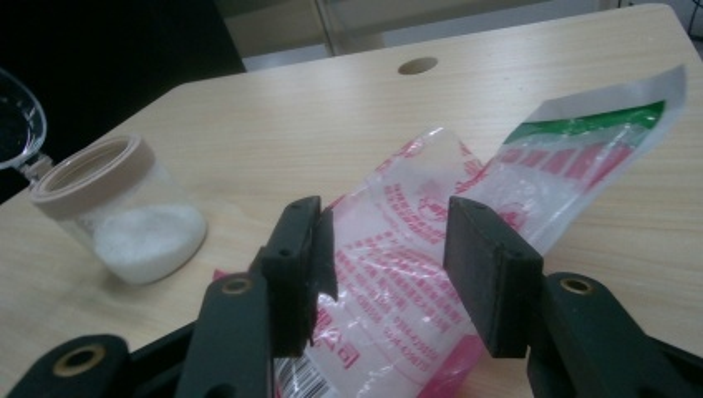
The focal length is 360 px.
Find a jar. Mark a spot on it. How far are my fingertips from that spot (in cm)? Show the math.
Where the fingertips would meet: pixel (379, 220), depth ≈ 11.2 cm
Jar: pixel (108, 194), depth ≈ 23.3 cm
Ahead = object depth − fingertip depth = 23.3 − 11.2 = 12.1 cm
Right of the fingertips ≈ -16.6 cm
Down from the fingertips ≈ -0.9 cm
Distance = √(ahead² + right² + down²) = √(12.1² + (-16.6)² + (-0.9)²) = 20.6 cm
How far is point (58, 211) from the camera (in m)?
0.229
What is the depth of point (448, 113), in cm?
33.9
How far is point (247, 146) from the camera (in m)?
0.419
